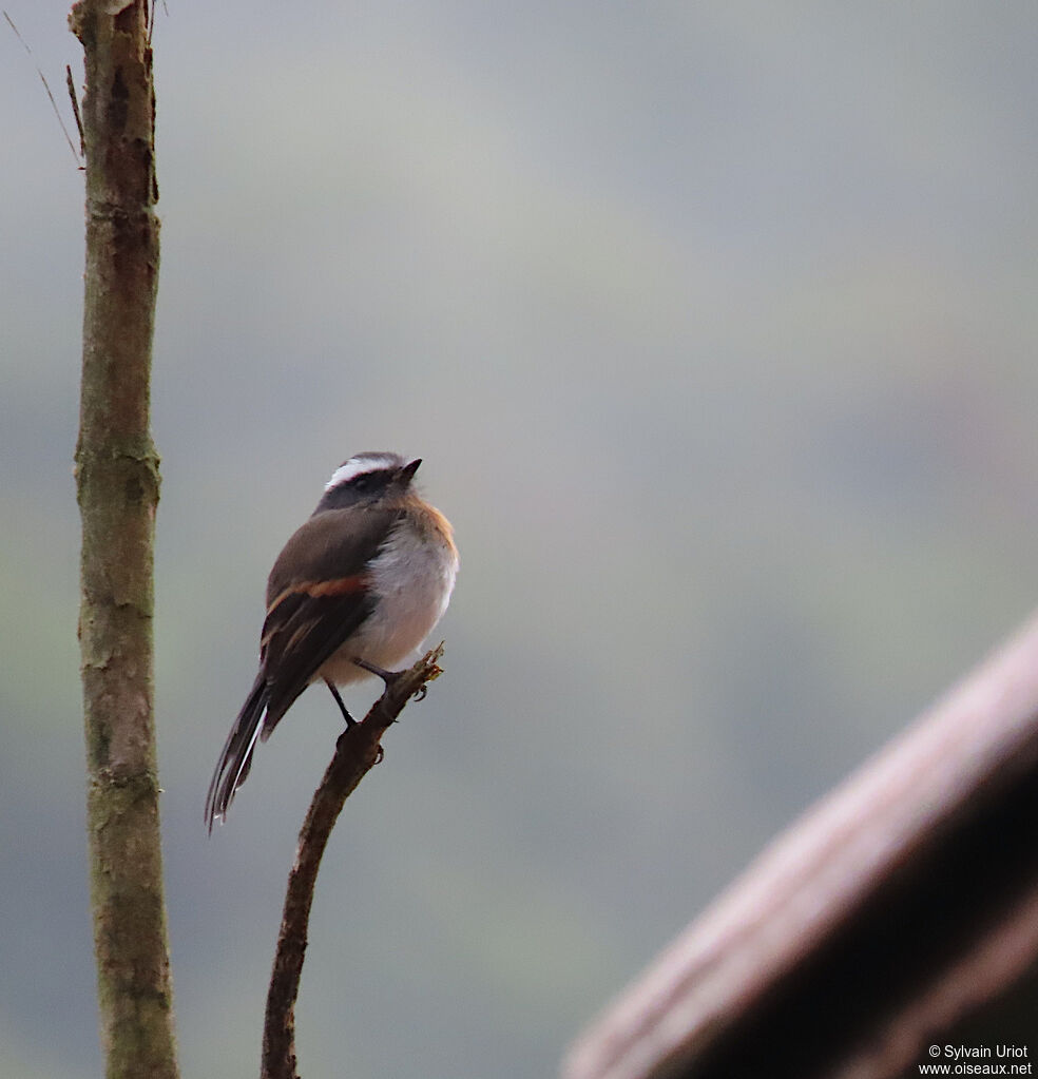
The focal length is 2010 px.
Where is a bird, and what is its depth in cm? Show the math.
Location: (341, 600)
Edges: (205, 820), (419, 458)
Span in pixels = √((419 − 205)² + (820 − 458)²) = 421 px
Real span ≈ 11.8 cm
Depth = focal length × real span ÷ span in pixels = 2010 × 11.8 ÷ 421 = 56.3 cm
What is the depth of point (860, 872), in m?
0.272
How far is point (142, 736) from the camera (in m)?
0.399
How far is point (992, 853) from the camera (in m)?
0.276
